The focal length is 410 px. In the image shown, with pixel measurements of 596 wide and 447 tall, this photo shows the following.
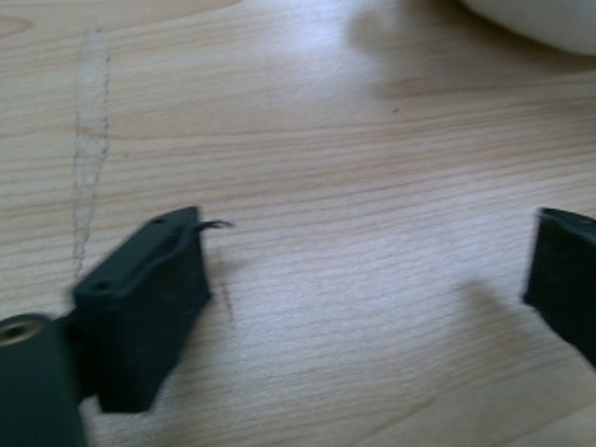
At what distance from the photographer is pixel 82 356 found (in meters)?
0.063

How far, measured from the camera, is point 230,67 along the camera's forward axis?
5.40 inches

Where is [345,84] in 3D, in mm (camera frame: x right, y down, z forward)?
(16, -46, 134)

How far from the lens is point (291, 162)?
0.120m

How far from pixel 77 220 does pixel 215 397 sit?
0.198ft

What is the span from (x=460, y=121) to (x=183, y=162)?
0.287 ft

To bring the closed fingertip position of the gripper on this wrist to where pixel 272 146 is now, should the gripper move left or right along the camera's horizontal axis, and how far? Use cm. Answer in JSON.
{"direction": "left", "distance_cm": 2.5}

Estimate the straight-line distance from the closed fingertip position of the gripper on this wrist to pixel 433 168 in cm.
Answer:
3.4

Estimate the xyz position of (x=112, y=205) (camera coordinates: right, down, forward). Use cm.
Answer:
(-5.1, -0.5, 11.5)

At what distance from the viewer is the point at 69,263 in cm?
10.7

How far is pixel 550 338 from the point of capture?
0.097 m

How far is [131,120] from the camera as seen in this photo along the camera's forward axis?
0.418 feet

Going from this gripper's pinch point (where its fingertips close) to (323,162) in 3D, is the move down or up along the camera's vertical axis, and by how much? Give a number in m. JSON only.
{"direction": "up", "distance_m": 0.026}

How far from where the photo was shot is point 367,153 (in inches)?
4.80

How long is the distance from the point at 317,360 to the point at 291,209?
41 millimetres

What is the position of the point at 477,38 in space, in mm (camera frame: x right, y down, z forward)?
(66, -68, 144)

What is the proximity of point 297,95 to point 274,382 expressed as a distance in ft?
0.286

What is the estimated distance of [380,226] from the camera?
111 mm

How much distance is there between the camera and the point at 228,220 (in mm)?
112

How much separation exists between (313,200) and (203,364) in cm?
5.1

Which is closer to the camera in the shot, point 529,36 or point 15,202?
point 15,202

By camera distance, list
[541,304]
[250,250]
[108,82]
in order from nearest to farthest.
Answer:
1. [541,304]
2. [250,250]
3. [108,82]

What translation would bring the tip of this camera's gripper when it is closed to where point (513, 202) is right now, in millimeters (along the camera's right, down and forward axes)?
(45, -14, 1)

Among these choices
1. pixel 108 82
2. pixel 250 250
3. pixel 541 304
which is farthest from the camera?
pixel 108 82

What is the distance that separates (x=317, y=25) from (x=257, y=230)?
0.084 m

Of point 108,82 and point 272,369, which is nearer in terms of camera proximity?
point 272,369

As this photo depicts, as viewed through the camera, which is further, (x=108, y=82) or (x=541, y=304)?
(x=108, y=82)
